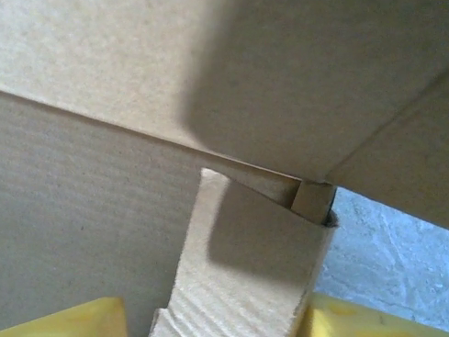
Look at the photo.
The horizontal and vertical correction to target the cardboard at (47, 209) is 2.4 inches left and 0.2 inches up.
Counting only the direction the gripper points, the cardboard at (47, 209) is ahead of the jaw tips by 1.8 inches.
